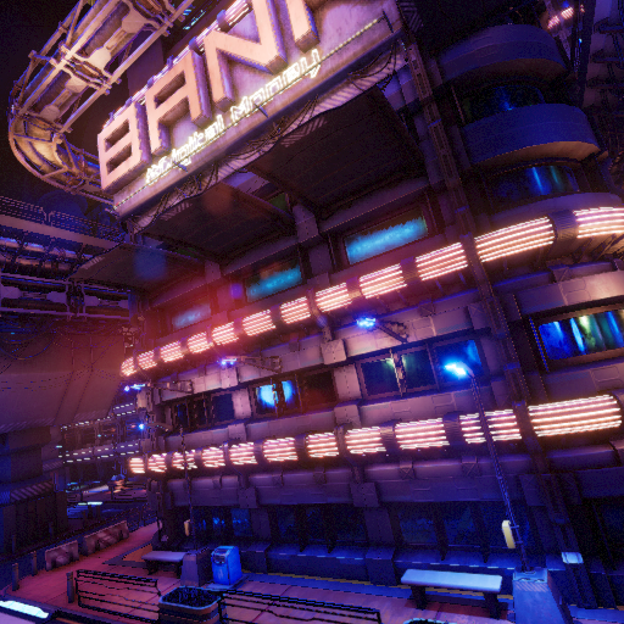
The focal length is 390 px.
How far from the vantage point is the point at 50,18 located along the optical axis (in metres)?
58.6

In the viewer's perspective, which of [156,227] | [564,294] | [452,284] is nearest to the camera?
[564,294]

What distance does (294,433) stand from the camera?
14.5 m

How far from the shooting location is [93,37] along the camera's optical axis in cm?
1826

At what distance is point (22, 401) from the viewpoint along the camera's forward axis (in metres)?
25.4

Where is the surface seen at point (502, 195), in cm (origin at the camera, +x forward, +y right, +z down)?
(1241, 582, -358)

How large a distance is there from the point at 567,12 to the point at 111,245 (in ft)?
153

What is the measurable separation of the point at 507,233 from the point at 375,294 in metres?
3.96

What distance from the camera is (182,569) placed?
1478 cm

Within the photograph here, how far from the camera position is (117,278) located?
55.8ft

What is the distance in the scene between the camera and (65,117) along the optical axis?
220ft

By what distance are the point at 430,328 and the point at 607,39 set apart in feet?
35.9

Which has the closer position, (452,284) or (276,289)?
(452,284)

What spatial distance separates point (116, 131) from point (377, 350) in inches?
675

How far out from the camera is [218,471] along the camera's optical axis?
640 inches

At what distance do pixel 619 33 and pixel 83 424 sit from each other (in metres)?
60.7

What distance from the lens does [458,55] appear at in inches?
496

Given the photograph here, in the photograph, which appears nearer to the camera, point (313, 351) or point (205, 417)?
point (313, 351)

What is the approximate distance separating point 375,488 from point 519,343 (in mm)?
6224

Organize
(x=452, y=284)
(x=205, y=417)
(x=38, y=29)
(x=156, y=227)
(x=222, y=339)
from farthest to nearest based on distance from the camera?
(x=38, y=29), (x=205, y=417), (x=222, y=339), (x=156, y=227), (x=452, y=284)

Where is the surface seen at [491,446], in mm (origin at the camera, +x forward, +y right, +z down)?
(10273, 4517, 3412)

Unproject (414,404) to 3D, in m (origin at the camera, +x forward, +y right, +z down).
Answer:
(12.37, 3.15, 2.85)
